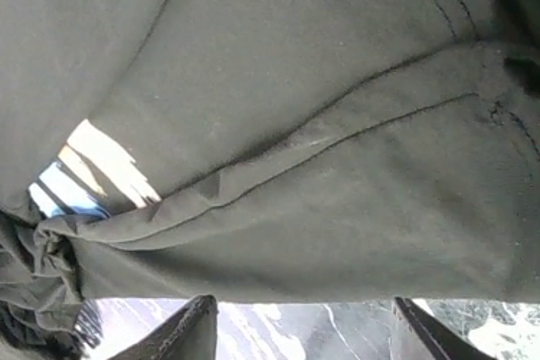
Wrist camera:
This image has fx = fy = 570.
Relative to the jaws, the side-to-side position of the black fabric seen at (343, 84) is 0.5 in right.
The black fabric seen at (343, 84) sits 6.8 in from the camera.
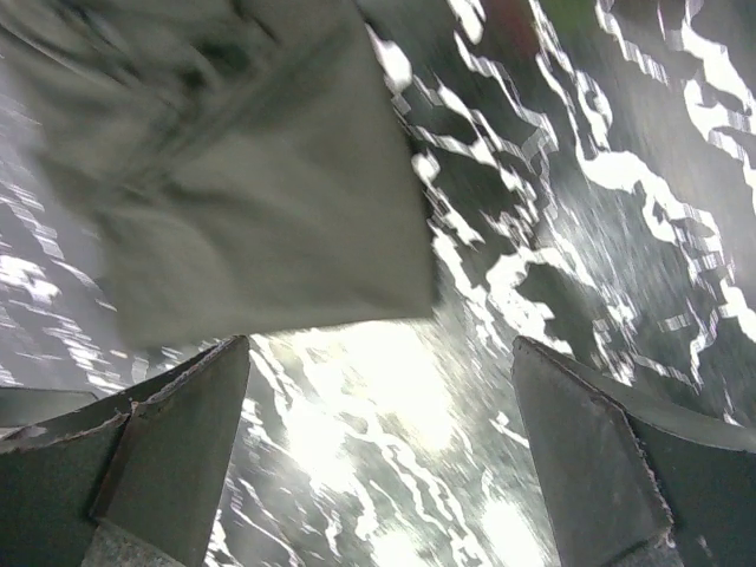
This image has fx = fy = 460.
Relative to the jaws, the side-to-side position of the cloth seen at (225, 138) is 3.7 in left.
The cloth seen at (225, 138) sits 11.1 in from the camera.
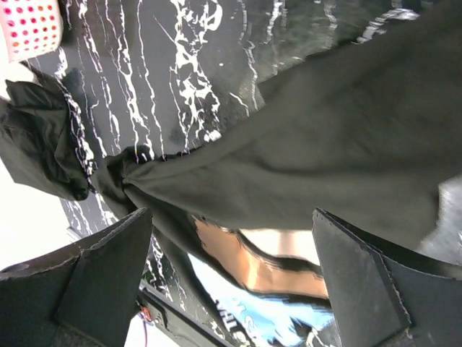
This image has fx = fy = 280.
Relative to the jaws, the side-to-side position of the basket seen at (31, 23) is 9.0 in left.
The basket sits 12.6 in from the camera.
